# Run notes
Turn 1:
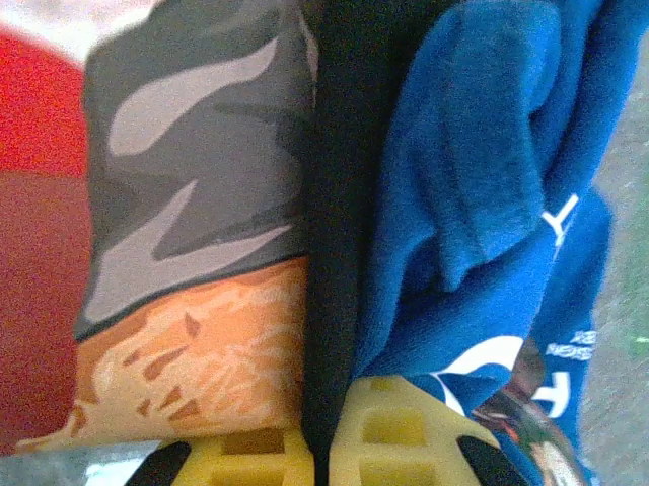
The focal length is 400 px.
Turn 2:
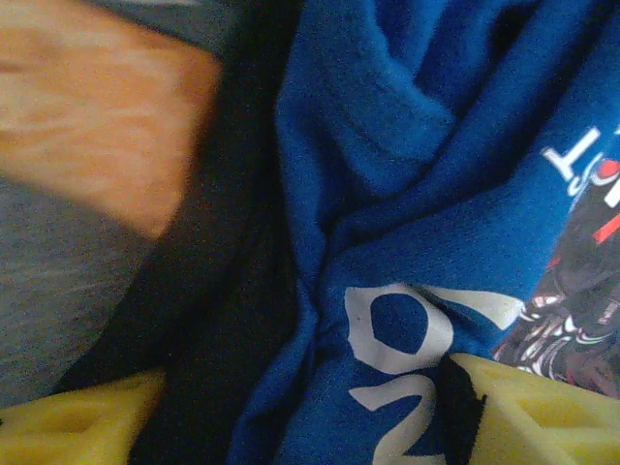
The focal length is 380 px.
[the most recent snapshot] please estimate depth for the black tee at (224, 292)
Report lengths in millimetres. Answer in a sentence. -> The picture puts the black tee at (224, 292) at a depth of 89 mm.
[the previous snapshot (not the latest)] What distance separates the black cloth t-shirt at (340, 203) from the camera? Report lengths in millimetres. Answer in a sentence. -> Relative to the camera, the black cloth t-shirt at (340, 203) sits at a depth of 65 mm.
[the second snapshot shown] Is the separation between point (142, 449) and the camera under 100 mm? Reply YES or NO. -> YES
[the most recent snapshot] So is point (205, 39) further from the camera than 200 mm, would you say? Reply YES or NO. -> NO
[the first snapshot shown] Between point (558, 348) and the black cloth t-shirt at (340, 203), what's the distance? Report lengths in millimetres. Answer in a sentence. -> distance from point (558, 348) to the black cloth t-shirt at (340, 203) is roughly 225 mm
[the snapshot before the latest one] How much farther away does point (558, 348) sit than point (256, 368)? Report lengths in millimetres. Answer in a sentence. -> The depth offset of point (558, 348) relative to point (256, 368) is 164 mm.
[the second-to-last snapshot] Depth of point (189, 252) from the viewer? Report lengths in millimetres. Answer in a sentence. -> Along the camera's viewing axis, point (189, 252) is 70 mm out.
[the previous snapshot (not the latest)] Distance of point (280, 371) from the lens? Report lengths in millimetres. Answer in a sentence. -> The depth of point (280, 371) is 68 mm.
